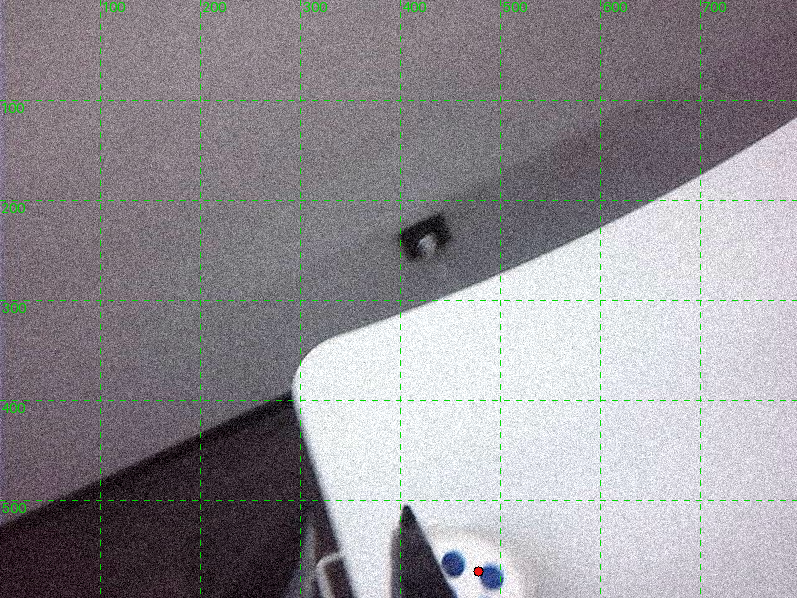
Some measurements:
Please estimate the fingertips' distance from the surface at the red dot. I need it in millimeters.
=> Approx. 300 mm.
